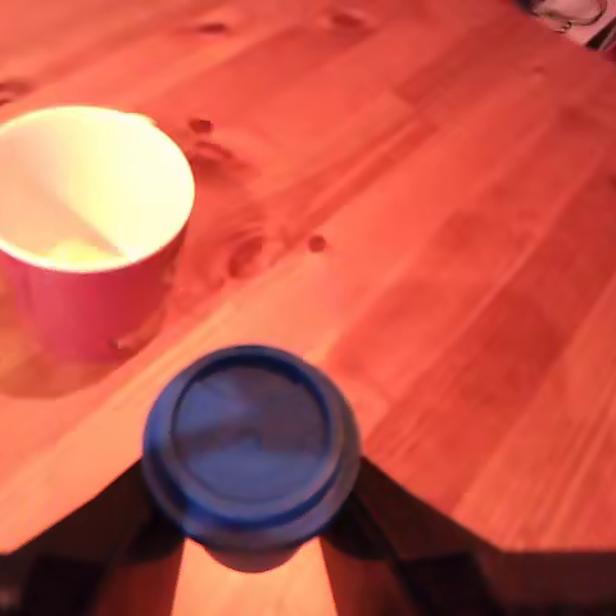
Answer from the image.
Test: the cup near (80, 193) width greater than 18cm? No
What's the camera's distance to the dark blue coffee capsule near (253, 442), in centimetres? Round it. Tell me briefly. 9cm or so.
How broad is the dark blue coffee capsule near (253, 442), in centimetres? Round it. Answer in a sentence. I'd estimate 3cm.
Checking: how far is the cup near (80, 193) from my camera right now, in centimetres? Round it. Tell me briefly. Looks like 26cm.
